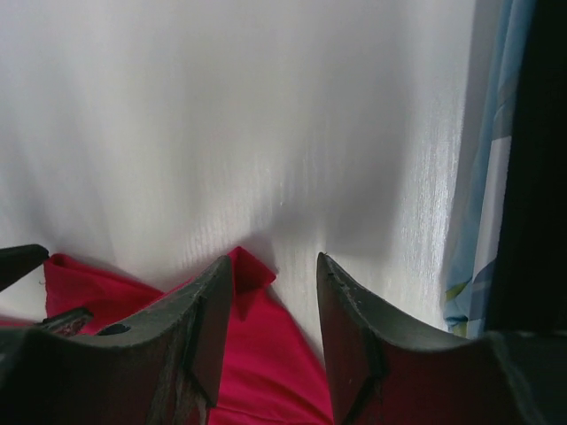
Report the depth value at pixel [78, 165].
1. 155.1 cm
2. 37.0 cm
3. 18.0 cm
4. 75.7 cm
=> 3
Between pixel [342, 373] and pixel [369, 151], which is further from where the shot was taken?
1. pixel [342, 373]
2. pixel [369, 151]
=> 2
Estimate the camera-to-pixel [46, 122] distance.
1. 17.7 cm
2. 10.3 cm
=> 1
